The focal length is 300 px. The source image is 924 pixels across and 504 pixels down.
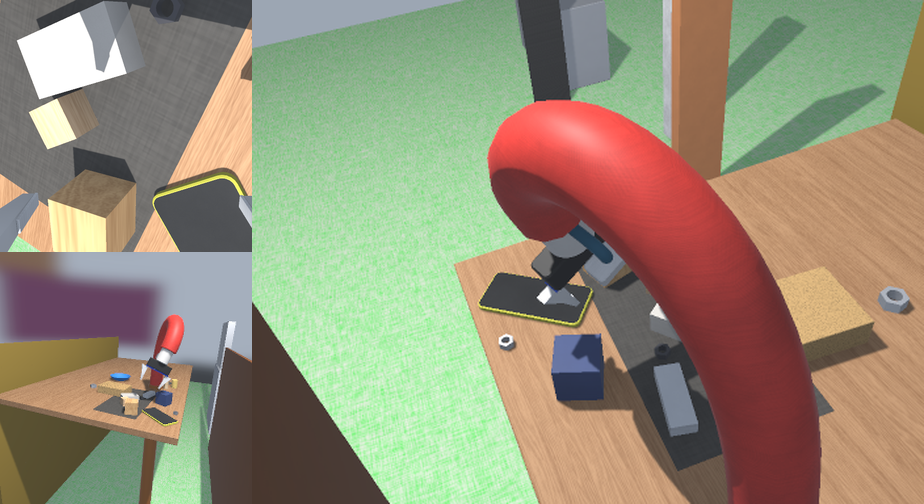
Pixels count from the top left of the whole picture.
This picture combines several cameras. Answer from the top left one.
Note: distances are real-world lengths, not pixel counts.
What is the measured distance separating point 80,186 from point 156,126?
0.09 metres

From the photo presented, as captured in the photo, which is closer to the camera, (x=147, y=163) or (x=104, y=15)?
(x=104, y=15)

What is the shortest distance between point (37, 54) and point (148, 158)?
122 millimetres

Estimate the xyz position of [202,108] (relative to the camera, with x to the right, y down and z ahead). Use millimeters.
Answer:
(57, -13, 220)

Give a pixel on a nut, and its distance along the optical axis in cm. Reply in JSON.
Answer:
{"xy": [160, 15], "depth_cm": 20.4}

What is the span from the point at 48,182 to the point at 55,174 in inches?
0.68

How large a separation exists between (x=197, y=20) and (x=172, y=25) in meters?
0.02

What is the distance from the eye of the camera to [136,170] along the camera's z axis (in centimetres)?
26.6

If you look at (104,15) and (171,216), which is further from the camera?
(171,216)

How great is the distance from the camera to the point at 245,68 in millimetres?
197

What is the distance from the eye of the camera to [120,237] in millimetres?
258

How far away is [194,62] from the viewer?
0.693 feet

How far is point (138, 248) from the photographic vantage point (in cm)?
29.6

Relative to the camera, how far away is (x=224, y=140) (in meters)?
0.22

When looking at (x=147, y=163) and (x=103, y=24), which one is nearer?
(x=103, y=24)

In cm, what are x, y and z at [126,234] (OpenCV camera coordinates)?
(0.1, 9.8, 27.1)

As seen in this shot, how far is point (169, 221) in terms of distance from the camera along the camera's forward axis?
0.844 ft

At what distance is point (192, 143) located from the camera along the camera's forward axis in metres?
0.23

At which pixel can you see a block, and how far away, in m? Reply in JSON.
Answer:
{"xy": [82, 49], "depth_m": 0.211}

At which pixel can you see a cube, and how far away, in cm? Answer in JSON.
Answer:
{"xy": [64, 118], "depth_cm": 23.7}
